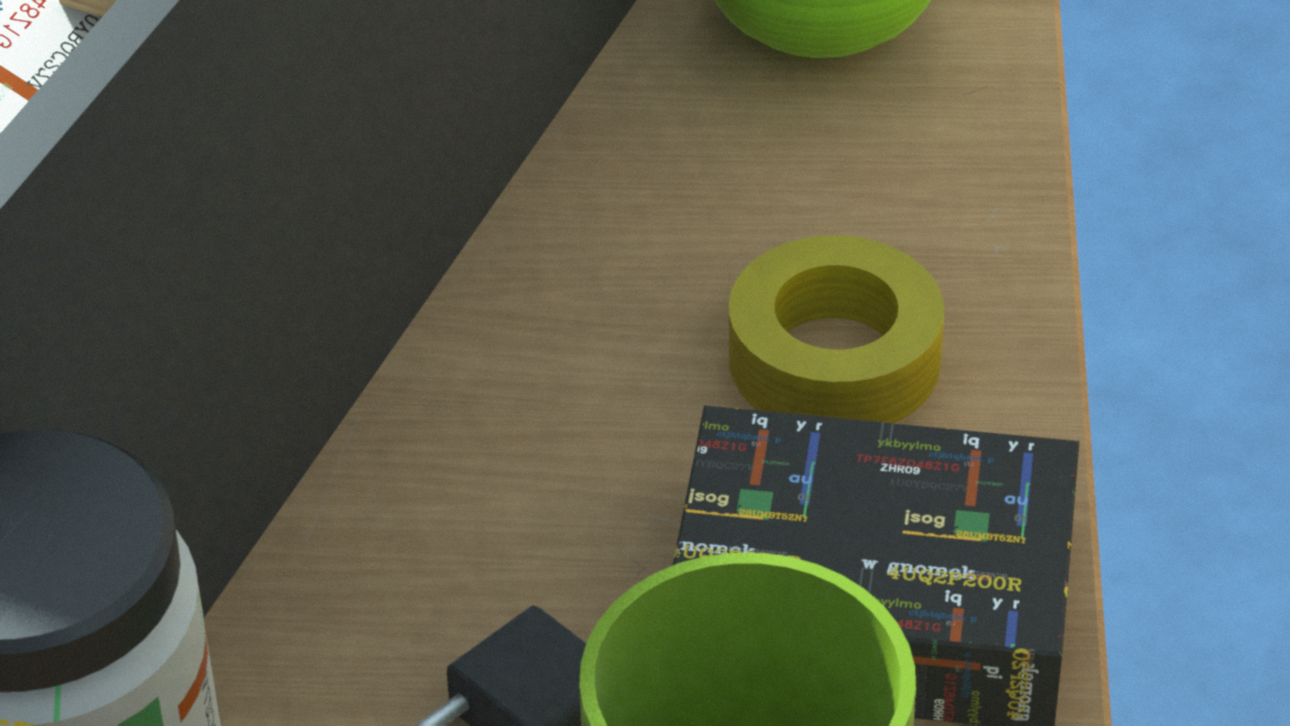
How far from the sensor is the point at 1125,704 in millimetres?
1898

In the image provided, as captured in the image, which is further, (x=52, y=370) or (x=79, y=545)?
(x=52, y=370)

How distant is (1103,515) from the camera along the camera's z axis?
6.574ft

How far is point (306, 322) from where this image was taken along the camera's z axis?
2.707ft

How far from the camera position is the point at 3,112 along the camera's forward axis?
0.801 m

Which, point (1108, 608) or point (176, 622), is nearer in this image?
point (176, 622)

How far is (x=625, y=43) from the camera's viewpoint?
97.4 centimetres

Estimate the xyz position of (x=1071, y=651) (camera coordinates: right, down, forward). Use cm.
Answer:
(10.2, 6.9, 80.4)

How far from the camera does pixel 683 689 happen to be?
0.733 m

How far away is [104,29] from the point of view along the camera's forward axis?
708 millimetres

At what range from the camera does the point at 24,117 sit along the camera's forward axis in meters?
0.687

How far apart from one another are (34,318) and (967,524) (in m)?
0.232

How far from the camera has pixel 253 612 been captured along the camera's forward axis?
0.817 meters

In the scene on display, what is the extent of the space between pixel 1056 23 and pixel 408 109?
0.224 meters

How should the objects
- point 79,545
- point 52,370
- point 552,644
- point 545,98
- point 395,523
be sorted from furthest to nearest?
point 545,98 > point 395,523 > point 552,644 > point 52,370 > point 79,545

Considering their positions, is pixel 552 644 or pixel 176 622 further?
pixel 552 644

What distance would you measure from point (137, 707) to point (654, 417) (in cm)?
23.8

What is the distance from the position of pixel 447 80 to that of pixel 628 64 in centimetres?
11.0

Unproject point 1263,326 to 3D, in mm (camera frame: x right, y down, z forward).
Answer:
(391, -23, 2120)

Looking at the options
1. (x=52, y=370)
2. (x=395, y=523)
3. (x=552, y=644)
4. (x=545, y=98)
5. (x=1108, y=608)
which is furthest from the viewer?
(x=1108, y=608)

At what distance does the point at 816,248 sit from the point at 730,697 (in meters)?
0.177

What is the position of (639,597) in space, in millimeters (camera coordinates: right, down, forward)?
(-1, 49, 703)

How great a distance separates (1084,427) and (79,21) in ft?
0.895
